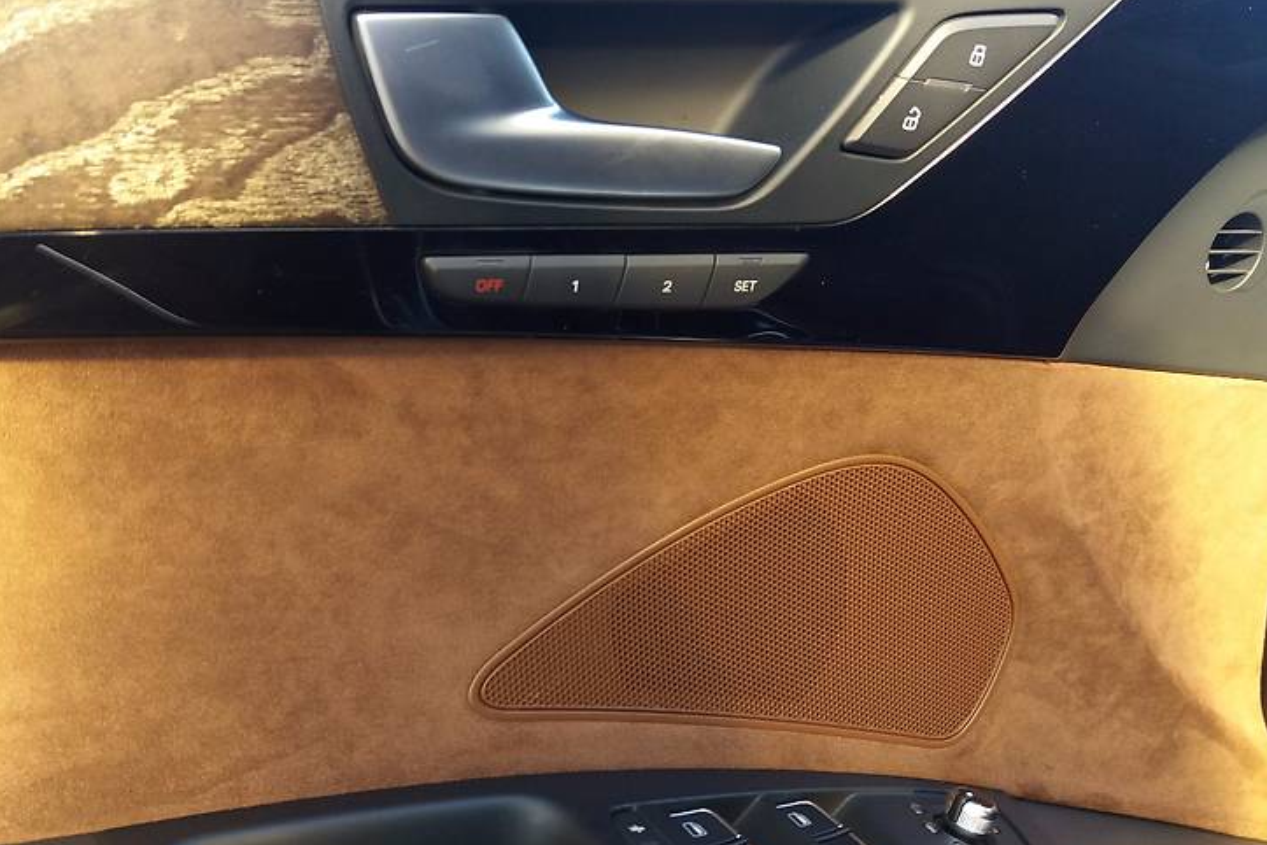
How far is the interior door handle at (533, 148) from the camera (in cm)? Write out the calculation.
Opposite edges: (388, 129), (782, 150)
Real span ≈ 11.6 cm
Apparent span = √((782 - 388)² + (150 - 129)²) = 395 px
Focal length ≈ 1130 px
Distance from the camera = focal length · real span / apparent span = 1130 · 11.6 / 395 = 33.2 cm
